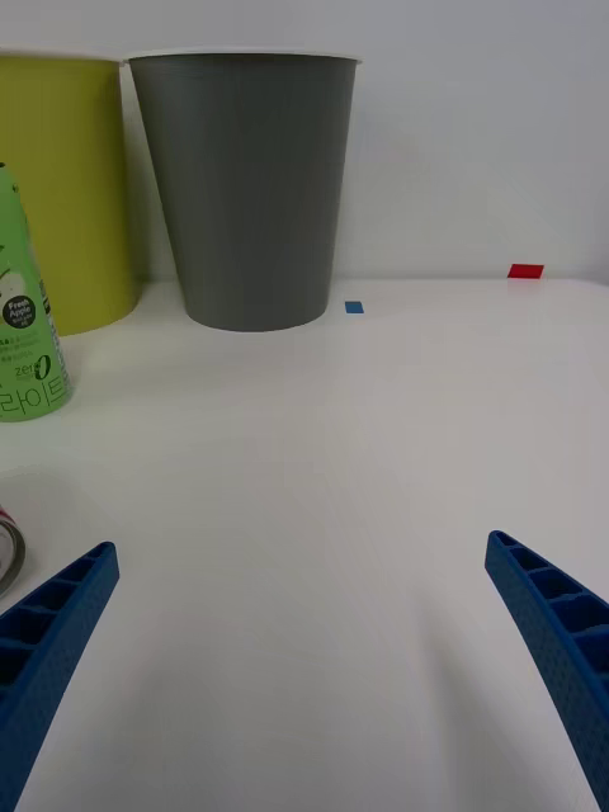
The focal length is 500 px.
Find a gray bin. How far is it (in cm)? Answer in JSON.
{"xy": [250, 175], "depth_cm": 40.9}
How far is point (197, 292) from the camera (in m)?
0.49
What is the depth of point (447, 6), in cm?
49.4
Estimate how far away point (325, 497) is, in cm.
28.6
